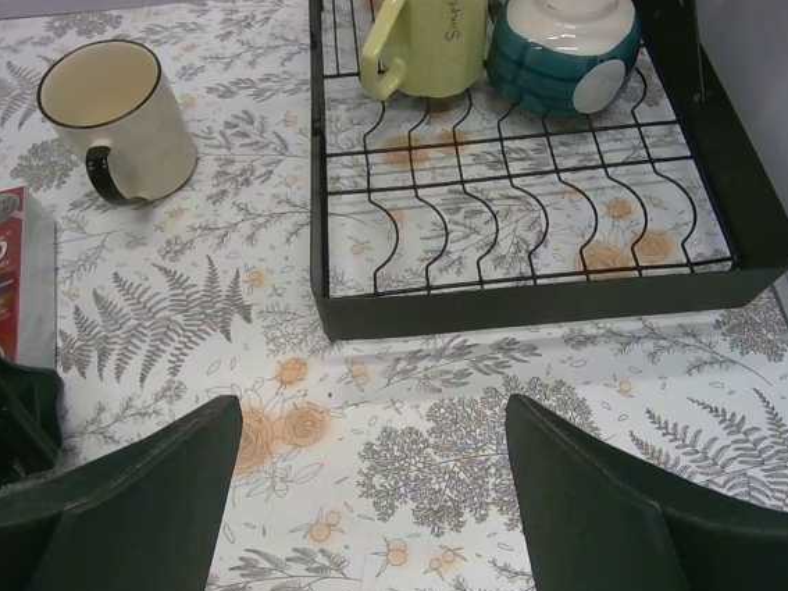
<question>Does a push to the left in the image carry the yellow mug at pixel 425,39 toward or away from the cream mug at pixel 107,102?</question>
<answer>toward</answer>
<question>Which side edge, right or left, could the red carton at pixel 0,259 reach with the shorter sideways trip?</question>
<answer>left</answer>
